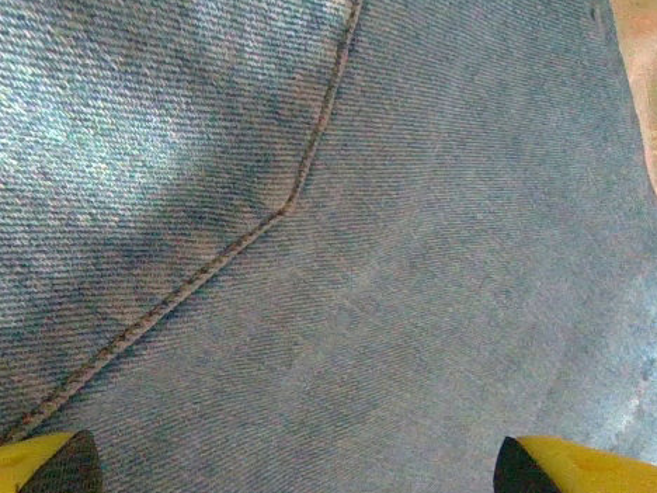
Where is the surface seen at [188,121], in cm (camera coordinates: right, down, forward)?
(-2.6, -2.3, 10.1)

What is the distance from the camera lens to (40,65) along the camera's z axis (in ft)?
0.268

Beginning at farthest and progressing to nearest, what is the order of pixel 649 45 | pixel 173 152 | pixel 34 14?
pixel 649 45
pixel 173 152
pixel 34 14

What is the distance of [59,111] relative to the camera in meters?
0.085

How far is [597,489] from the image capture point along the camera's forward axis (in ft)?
0.234

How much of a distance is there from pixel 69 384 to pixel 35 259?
0.92 inches

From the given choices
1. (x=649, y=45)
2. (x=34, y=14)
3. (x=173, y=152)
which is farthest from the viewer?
(x=649, y=45)

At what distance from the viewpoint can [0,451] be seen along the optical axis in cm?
7.7

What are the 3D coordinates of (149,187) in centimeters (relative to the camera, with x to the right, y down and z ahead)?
(-3.2, -1.1, 9.8)

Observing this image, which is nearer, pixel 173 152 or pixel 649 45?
pixel 173 152

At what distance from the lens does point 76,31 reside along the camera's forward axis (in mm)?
84

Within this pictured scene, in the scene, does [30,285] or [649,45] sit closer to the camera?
[30,285]

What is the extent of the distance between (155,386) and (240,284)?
0.090 ft

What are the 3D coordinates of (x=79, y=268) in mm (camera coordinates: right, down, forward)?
(-43, 4, 92)

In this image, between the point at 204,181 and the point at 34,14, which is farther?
the point at 204,181

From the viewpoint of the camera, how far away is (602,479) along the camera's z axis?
0.245 ft

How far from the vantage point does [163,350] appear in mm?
107

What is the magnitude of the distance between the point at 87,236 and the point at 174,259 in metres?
0.018

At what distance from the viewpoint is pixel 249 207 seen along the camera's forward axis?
0.117 meters

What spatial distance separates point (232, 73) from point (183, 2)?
0.61 inches

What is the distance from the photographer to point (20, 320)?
86 mm
